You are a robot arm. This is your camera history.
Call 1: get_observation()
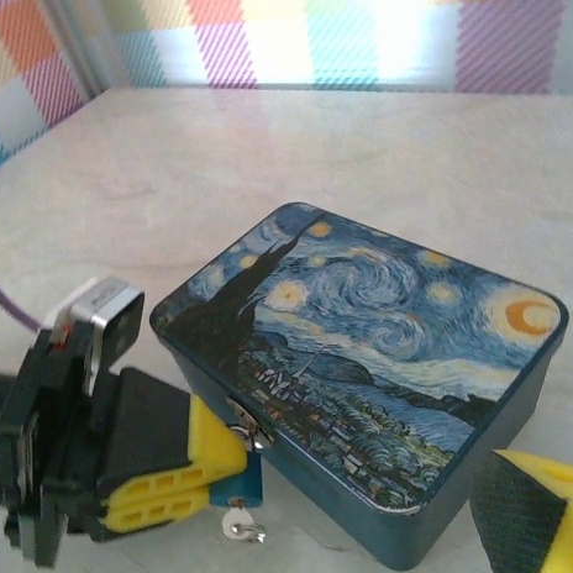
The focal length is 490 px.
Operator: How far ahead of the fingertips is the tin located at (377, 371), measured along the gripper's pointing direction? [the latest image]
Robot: The tin located at (377, 371) is 4.4 inches ahead.
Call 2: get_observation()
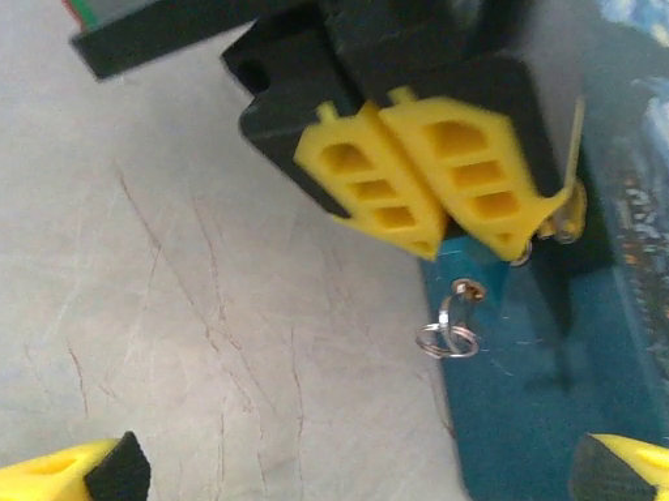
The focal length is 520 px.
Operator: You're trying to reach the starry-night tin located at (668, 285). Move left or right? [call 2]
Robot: Right, no doubt.
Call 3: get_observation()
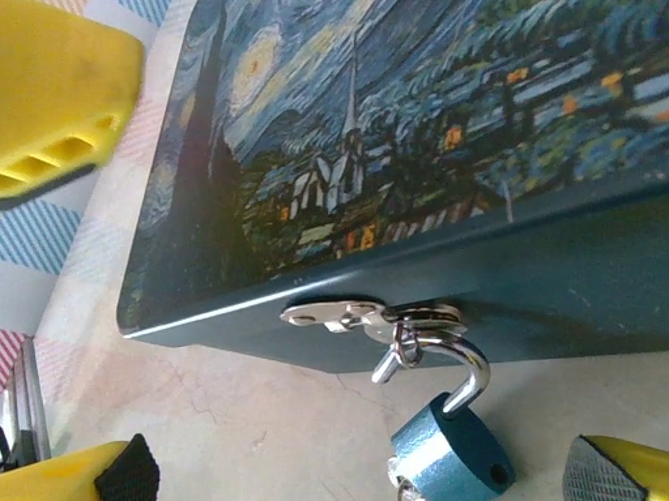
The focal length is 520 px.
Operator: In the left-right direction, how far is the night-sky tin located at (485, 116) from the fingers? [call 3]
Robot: For the night-sky tin located at (485, 116): 0.6 inches right.
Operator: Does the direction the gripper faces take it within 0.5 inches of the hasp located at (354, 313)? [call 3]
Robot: no
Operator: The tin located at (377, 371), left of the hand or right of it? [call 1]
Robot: Right, as far as I can tell.
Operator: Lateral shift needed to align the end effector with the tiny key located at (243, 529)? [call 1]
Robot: Probably 0.4 inches right.
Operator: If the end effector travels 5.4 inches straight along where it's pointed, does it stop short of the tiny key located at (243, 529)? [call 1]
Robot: no
